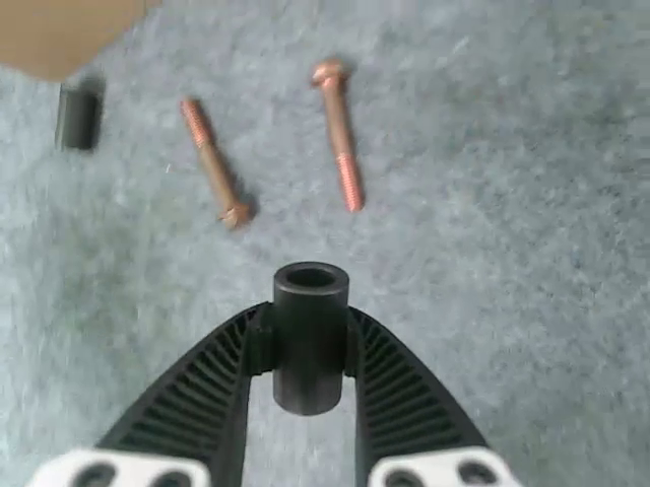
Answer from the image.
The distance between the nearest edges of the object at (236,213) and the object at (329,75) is 5 cm.
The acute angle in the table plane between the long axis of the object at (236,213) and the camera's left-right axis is 62 degrees.
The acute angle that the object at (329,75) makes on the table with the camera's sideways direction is 83 degrees.
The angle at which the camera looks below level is 77 degrees.
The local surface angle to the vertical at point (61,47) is 0 degrees.
